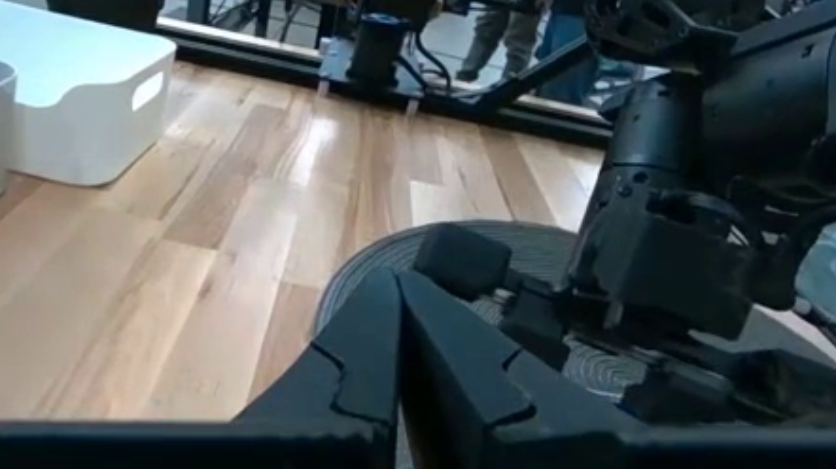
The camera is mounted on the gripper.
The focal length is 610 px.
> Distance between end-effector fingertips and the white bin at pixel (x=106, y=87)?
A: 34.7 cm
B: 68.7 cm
A
